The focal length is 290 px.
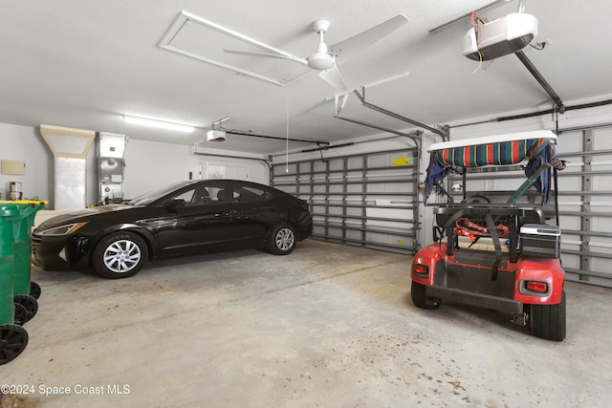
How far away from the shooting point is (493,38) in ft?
6.12

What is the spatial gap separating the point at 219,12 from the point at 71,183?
17.3ft

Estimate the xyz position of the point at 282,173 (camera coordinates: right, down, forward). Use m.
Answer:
(-0.70, -0.92, 8.66)

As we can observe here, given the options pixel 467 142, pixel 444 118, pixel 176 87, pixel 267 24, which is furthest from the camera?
pixel 444 118

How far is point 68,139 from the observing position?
18.5ft

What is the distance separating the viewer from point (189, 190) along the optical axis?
446 cm

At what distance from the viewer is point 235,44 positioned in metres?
2.62

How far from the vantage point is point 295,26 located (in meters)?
2.33

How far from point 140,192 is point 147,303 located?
4810 mm

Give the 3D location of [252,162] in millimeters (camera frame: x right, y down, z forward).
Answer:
(-1624, -1258, 8844)

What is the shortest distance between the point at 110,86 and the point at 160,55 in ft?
4.24

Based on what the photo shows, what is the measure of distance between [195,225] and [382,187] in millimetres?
3840

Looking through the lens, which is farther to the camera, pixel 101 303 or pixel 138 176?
pixel 138 176

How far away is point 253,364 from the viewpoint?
6.15ft

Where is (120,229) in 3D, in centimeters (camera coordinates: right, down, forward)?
(-238, 33, 371)

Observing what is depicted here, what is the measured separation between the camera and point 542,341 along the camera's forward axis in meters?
2.21

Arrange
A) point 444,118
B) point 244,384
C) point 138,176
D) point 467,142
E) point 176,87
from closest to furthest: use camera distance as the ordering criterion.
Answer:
point 244,384, point 467,142, point 176,87, point 444,118, point 138,176

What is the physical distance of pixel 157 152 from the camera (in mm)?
7129

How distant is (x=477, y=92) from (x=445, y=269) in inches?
97.7

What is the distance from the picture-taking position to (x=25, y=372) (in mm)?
1734

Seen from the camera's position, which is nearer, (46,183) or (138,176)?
(46,183)

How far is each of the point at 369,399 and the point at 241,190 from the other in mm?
3863

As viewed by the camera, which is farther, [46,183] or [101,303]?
[46,183]
